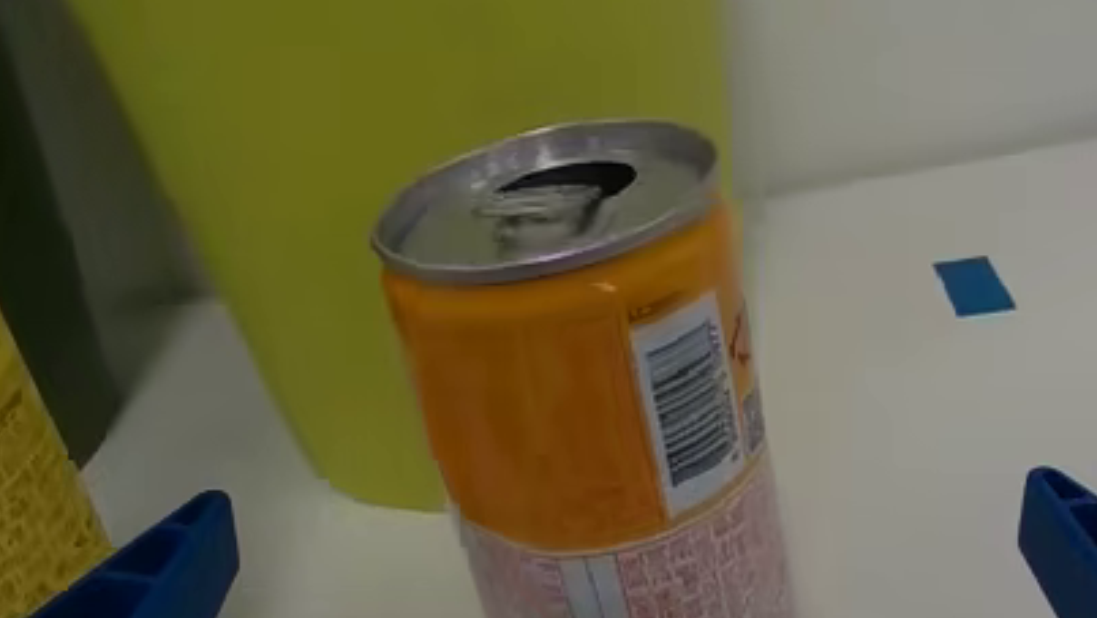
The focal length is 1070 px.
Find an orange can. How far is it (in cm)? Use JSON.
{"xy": [581, 352], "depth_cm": 13.6}
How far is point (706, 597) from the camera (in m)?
0.156
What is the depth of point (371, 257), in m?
0.267
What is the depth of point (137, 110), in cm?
27.2
